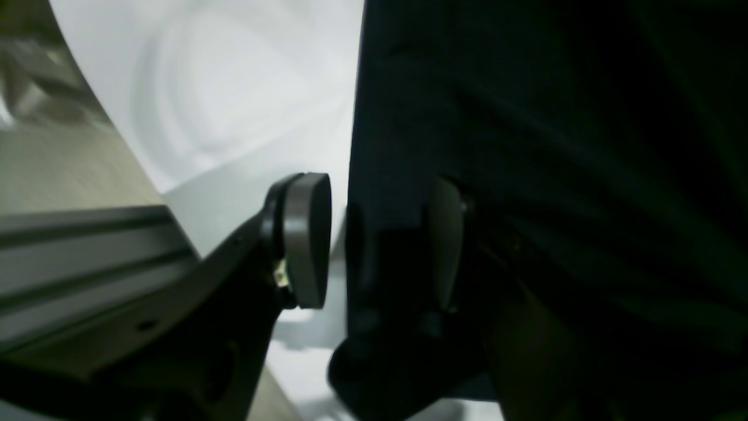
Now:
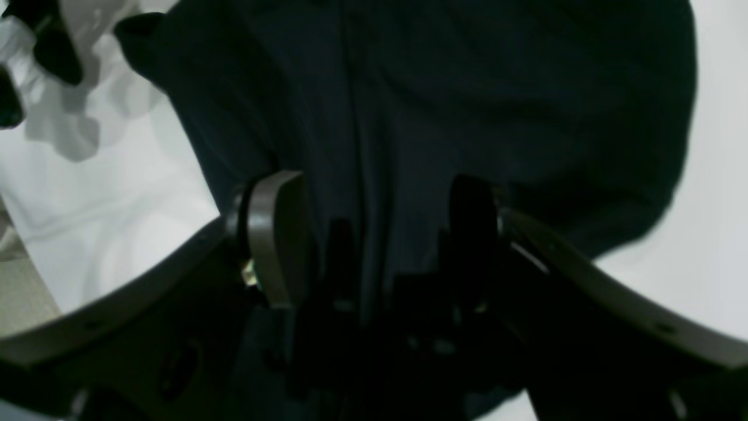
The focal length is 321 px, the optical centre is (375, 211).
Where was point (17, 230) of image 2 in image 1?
[58, 9]
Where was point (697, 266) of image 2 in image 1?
out of view
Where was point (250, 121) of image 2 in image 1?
out of view
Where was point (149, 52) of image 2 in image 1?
out of view
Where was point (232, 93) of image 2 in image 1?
out of view
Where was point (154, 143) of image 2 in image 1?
out of view
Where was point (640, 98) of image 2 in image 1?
out of view
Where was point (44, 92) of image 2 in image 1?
out of view
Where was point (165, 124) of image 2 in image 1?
out of view
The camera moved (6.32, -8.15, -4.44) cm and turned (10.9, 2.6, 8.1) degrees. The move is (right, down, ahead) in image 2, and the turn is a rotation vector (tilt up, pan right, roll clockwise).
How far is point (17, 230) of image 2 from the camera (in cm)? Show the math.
Match in image 1: (58, 9)
Lens distortion: too large to triangulate
Estimated depth ≈ 27.2 cm
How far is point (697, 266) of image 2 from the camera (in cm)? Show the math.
Match in image 1: out of view, so can't triangulate
Estimated depth ≈ 22.9 cm
